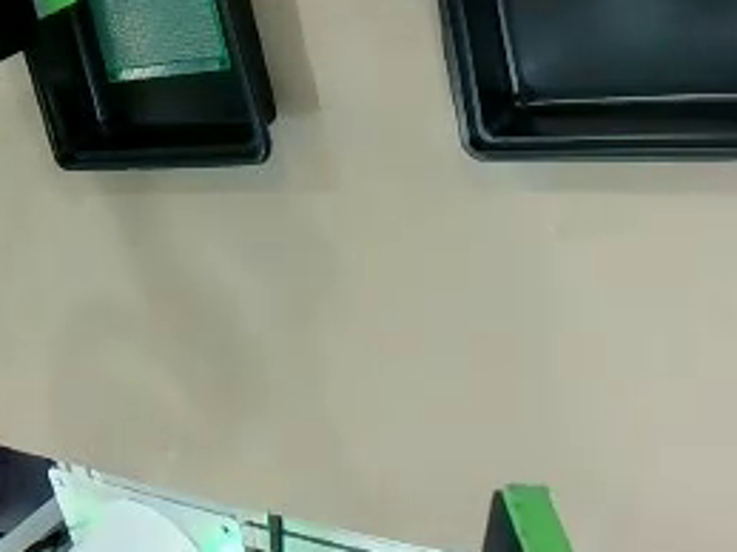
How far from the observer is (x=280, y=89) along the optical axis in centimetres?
45.3

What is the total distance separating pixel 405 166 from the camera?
0.437 m

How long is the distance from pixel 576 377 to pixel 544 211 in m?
0.077

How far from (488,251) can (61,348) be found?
31.4cm

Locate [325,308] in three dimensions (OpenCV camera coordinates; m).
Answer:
(-0.020, 0.016, 0.495)

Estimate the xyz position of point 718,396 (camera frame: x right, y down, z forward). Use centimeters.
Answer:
(14.7, 5.0, 40.7)

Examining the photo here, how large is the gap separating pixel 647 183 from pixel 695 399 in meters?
0.096

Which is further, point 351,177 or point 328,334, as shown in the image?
point 328,334

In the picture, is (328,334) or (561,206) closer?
(561,206)

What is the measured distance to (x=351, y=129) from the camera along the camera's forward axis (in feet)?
1.453

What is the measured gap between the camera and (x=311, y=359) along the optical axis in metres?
0.514

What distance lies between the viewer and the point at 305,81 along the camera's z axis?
444 millimetres

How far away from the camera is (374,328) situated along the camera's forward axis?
48.6 centimetres

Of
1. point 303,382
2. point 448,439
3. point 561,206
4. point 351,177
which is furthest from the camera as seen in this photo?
point 303,382

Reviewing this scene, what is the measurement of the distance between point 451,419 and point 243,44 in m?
0.200

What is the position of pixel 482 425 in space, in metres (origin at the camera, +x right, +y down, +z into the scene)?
(0.055, 0.070, 0.476)

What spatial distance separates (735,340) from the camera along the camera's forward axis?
0.393m

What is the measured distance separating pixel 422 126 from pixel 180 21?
0.429 feet

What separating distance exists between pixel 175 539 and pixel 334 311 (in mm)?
451

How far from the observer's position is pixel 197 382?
0.568 meters

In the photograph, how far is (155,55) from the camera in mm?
481

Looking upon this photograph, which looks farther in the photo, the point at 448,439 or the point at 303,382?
the point at 303,382

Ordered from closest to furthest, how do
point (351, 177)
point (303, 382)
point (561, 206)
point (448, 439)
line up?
1. point (561, 206)
2. point (351, 177)
3. point (448, 439)
4. point (303, 382)
